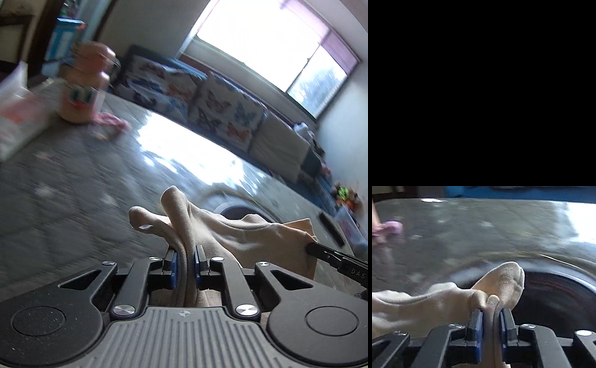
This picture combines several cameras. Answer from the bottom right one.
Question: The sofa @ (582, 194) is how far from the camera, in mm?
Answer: About 1318 mm from the camera.

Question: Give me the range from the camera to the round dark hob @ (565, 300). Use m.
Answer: Roughly 0.292 m from the viewpoint.

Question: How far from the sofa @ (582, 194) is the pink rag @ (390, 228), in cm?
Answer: My estimate is 116.3 cm.

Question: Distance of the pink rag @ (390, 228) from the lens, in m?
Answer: I'd estimate 0.507 m.

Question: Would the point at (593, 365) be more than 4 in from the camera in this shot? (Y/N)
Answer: N

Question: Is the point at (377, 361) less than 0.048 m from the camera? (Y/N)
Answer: N

